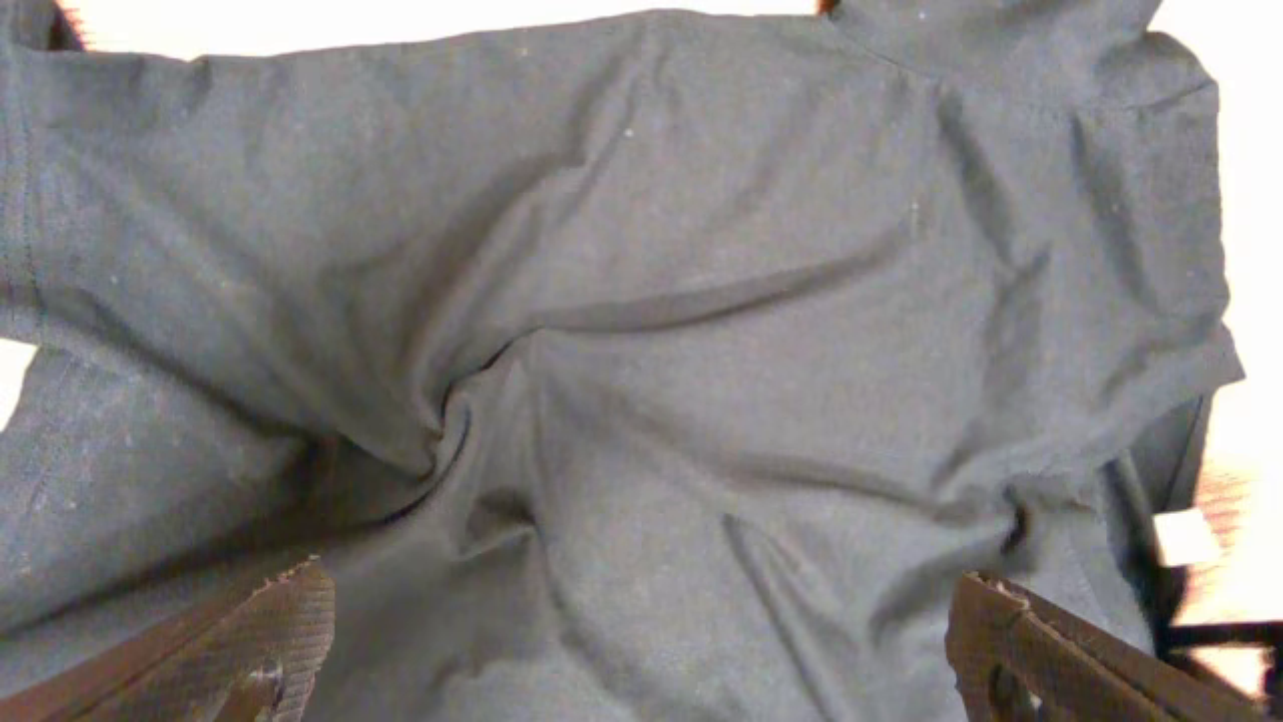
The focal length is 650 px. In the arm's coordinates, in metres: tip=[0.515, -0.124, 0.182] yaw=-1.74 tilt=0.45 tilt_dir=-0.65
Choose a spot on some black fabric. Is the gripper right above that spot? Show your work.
Black fabric: at (666, 323)
Going straight down, the gripper lands at: (545, 412)
Error right in the image ≈ 0.052 m
Error up in the image ≈ 0.038 m
Image right, in the arm's axes = (cos(yaw), sin(yaw)) = (cos(-1.74), sin(-1.74)) = (-0.168, -0.986)
Image up, in the arm's axes = (-sin(yaw), cos(yaw)) = (0.986, -0.168)
Move = error right · image right + error up · image up = 0.052 · (-0.168, -0.986) + 0.038 · (0.986, -0.168) = (0.029, -0.058) m
Target = tip + move = (0.515, -0.124) + (0.029, -0.058) = (0.544, -0.182) m
Distance to move = √(0.029² + (-0.058)²) = 0.065 m
Lined up (within 0.02 m)? 0.065 ≥ 0.02, so no
